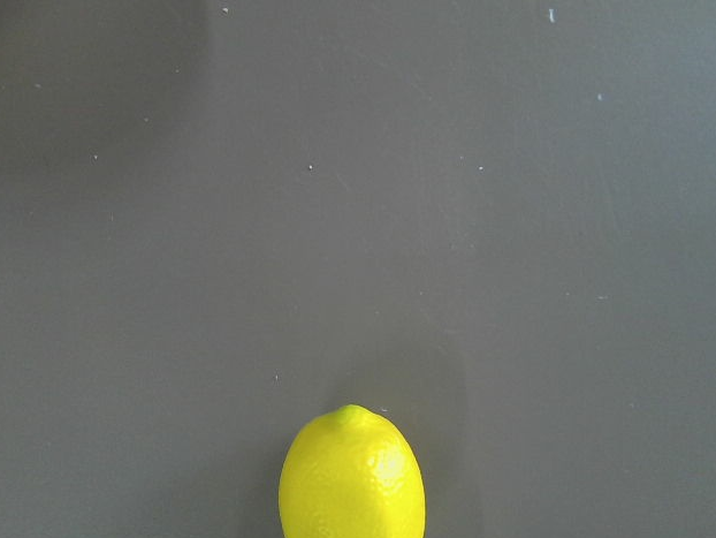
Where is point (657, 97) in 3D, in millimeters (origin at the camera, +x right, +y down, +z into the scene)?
(160, -92, 285)

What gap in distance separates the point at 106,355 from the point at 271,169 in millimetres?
132

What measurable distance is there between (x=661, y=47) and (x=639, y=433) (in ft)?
0.676

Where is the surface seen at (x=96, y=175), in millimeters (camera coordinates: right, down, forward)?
(-140, -50, 285)

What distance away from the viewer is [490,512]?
11.11 inches

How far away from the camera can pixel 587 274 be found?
0.284 m

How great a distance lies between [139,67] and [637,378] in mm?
312

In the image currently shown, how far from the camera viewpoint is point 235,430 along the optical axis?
28.3 centimetres

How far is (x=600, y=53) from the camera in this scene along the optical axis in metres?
0.286

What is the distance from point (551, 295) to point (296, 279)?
136mm

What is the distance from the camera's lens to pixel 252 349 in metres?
0.284

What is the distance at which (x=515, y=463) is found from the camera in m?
0.283

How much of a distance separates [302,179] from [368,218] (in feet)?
0.135

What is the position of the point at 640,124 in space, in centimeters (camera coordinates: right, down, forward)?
(15.0, -7.7, 28.5)

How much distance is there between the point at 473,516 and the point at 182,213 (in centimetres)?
22.2

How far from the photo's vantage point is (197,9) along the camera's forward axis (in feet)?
0.942

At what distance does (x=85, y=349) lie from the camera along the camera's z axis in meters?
0.283

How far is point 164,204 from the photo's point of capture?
28.5 centimetres
